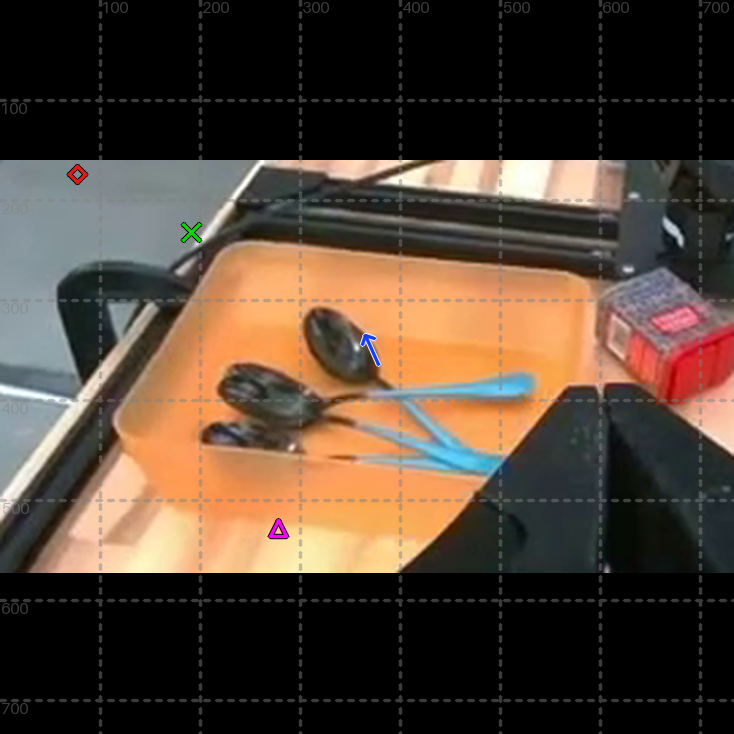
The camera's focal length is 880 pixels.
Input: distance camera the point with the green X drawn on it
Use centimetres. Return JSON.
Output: {"result_cm": 230.3}
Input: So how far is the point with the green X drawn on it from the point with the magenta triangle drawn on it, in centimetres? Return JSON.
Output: {"result_cm": 185.4}
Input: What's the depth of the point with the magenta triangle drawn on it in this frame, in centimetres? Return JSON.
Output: {"result_cm": 54.2}
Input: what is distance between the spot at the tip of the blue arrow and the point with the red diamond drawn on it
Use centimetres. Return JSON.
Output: {"result_cm": 210.9}
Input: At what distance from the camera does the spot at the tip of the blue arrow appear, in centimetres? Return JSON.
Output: {"result_cm": 65.5}
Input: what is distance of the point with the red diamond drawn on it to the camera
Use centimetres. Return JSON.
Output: {"result_cm": 254.7}
